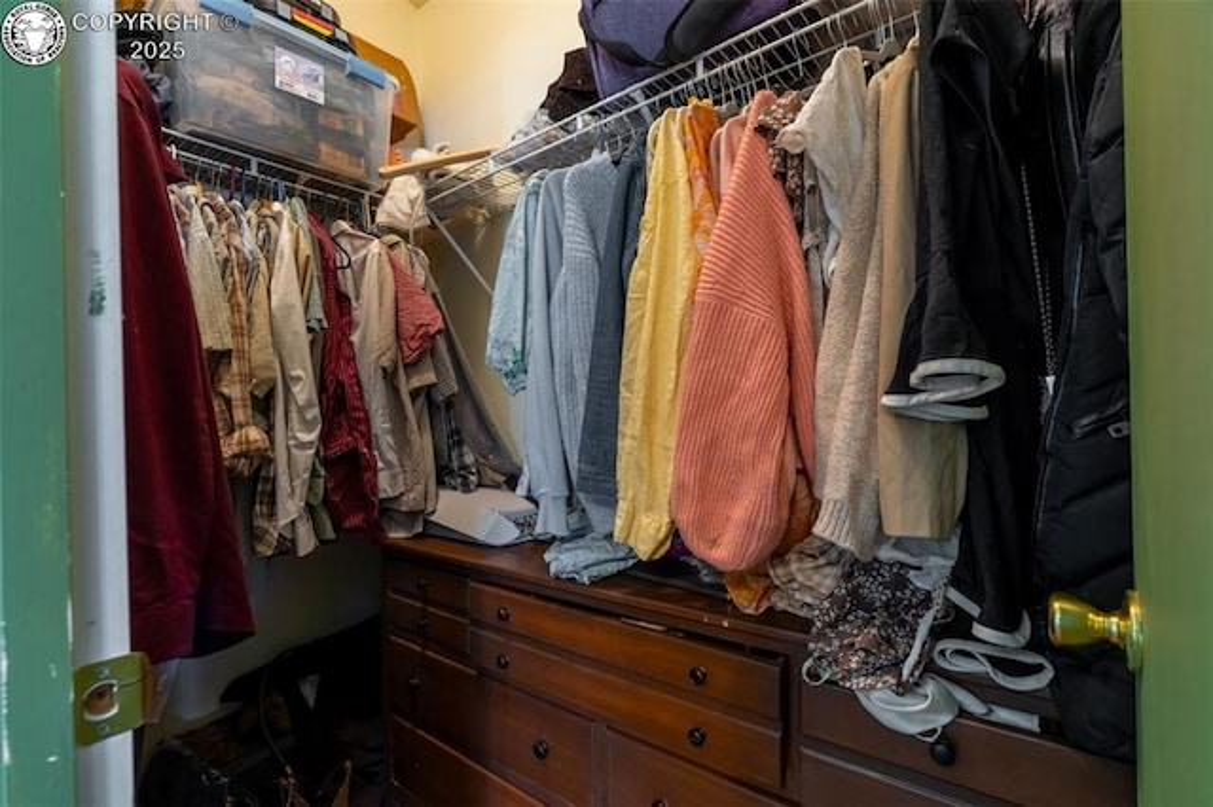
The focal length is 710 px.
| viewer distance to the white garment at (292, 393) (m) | 1.5 |
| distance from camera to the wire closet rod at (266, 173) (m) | 1.7 |
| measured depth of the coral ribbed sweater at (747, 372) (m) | 1.0 |
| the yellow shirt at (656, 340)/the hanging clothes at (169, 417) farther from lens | yellow shirt |
